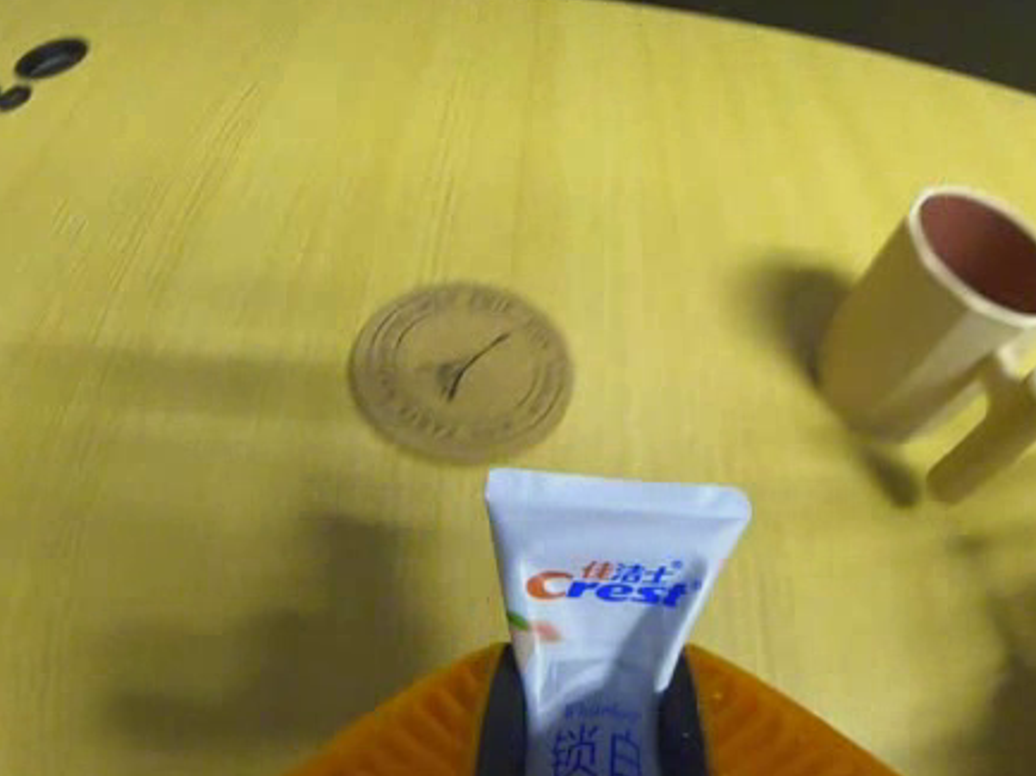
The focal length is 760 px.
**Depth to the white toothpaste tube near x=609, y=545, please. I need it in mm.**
132 millimeters.

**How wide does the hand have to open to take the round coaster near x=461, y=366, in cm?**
9.5 centimeters.

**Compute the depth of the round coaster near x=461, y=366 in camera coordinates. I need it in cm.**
32.0 centimeters.

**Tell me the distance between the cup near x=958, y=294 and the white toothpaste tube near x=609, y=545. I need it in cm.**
17.8 centimeters.

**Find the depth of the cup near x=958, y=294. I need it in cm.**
24.7 centimeters.

